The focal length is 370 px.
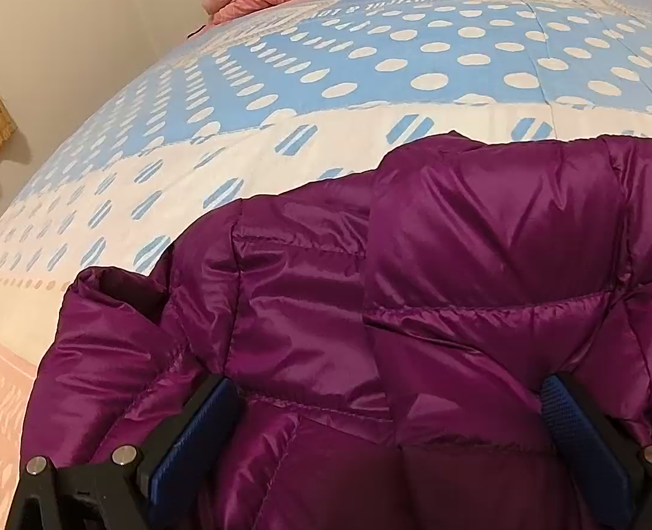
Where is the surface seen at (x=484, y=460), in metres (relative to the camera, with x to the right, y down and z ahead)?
(0.037, 0.049, 0.075)

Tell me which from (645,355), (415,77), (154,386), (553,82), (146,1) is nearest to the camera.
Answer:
(645,355)

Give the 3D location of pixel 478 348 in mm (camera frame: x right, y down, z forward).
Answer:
(42, 23, 93)

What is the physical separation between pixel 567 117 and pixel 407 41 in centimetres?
21.0

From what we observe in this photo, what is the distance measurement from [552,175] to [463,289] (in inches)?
1.57

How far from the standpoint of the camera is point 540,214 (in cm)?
8.2

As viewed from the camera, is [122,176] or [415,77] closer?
[415,77]

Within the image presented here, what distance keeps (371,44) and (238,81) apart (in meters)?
0.15

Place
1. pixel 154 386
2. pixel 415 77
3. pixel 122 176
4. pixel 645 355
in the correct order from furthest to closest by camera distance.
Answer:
pixel 122 176 → pixel 415 77 → pixel 154 386 → pixel 645 355

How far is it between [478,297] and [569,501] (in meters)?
0.06

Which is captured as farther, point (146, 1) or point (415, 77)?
point (146, 1)

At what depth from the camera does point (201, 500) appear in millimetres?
79

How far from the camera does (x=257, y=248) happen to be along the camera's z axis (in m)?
0.13

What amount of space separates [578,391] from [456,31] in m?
0.38

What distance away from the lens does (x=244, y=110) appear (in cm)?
29.5

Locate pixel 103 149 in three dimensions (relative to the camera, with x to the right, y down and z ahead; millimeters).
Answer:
(-299, -148, 403)

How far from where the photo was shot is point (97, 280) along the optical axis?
0.412 feet

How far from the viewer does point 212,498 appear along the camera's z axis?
0.08 meters

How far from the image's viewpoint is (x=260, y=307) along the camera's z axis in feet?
0.40

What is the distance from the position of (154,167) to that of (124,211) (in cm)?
5.2

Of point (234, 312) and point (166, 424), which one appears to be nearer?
point (166, 424)

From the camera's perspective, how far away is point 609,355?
0.08m

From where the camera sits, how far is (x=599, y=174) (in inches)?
3.06
